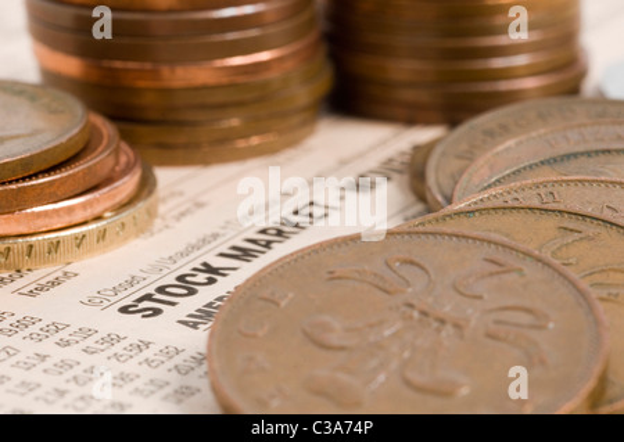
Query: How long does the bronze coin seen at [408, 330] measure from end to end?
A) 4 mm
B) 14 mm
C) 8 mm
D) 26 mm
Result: D
